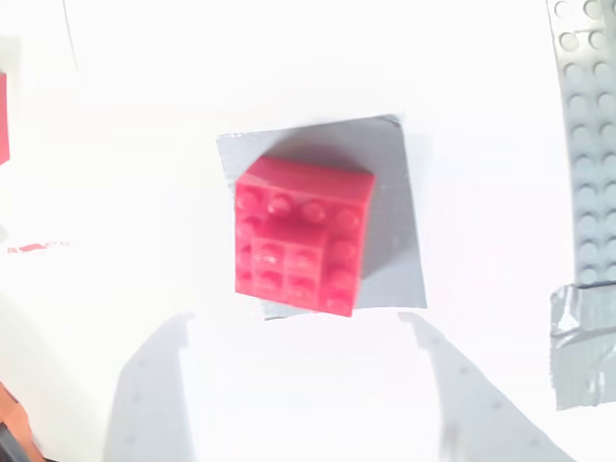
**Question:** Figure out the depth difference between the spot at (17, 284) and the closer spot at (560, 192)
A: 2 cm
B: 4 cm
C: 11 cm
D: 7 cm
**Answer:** D

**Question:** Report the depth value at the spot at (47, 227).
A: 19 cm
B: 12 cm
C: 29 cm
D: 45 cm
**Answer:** A

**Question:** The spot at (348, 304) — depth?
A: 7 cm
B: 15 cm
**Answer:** B

